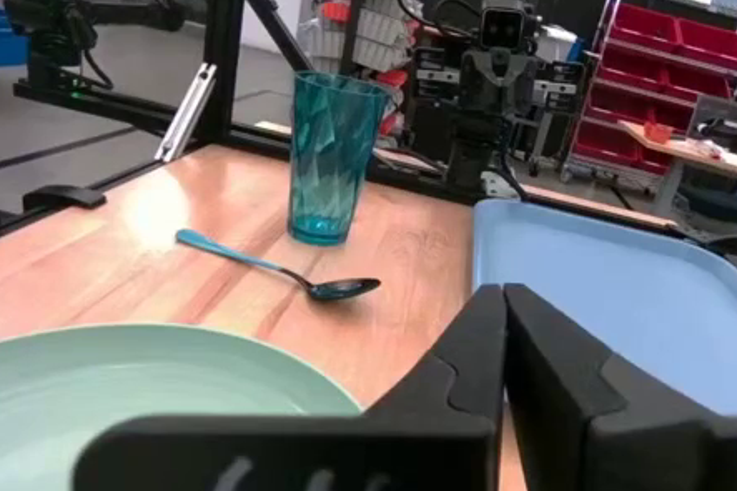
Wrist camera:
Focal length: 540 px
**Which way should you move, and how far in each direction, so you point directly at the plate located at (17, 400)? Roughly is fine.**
22 cm to the left and 12 cm down.

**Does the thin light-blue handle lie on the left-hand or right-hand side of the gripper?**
Left.

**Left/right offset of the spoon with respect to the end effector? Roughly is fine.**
9 cm to the left.

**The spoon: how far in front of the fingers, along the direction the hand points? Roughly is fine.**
Roughly 28 cm.

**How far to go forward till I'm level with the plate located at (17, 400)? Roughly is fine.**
Roughly 12 cm.

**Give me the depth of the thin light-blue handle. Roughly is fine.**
Roughly 48 cm.

